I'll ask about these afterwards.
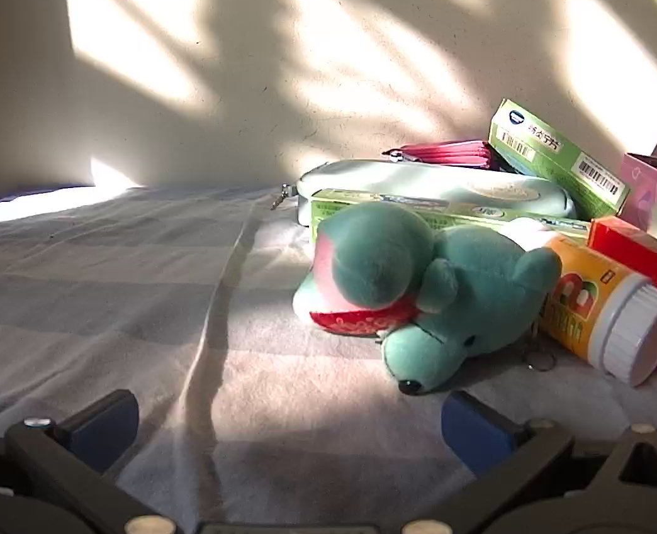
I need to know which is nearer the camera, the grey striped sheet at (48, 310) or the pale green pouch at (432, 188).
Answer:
grey striped sheet
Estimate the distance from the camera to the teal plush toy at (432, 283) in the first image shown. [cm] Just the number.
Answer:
17.3
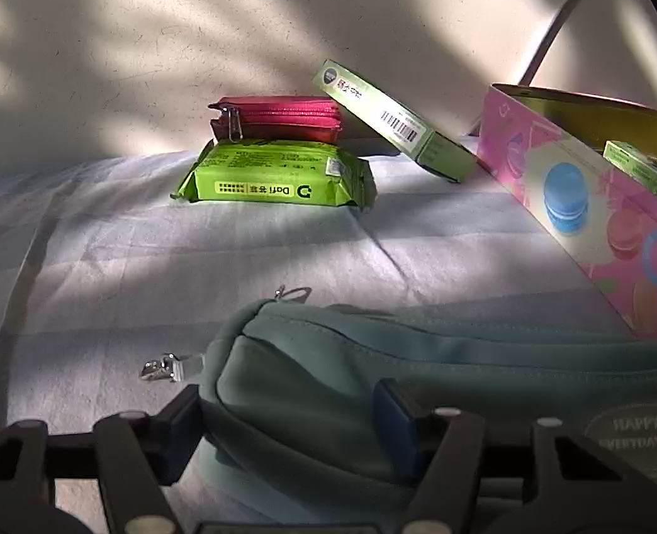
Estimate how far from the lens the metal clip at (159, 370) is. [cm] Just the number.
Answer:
18.9
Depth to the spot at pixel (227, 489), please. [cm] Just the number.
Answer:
13.9
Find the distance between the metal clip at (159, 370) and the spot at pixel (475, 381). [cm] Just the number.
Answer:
12.8
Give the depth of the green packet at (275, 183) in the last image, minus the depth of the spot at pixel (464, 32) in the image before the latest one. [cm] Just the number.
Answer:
-11.1
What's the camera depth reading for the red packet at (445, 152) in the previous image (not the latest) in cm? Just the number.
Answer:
38.7
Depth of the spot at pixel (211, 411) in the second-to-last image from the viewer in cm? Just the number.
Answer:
18.5
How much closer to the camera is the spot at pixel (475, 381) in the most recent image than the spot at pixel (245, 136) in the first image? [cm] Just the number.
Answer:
33.1
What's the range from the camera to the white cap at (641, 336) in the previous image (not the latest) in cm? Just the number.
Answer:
16.7
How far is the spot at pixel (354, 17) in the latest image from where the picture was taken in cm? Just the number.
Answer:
36.8
